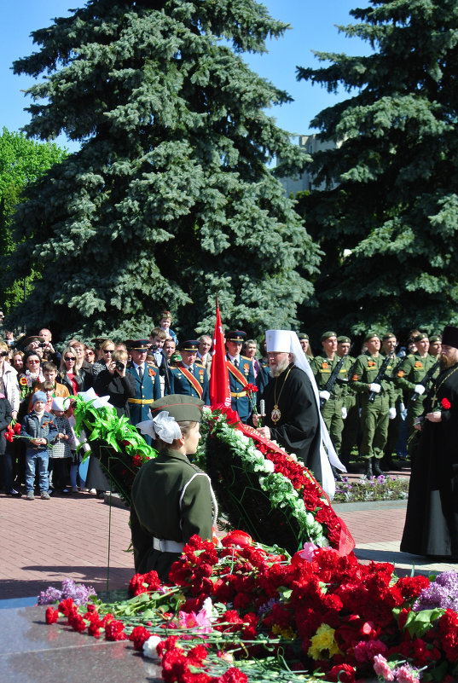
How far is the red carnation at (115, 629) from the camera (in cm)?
304.9
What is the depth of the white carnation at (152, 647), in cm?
289.3
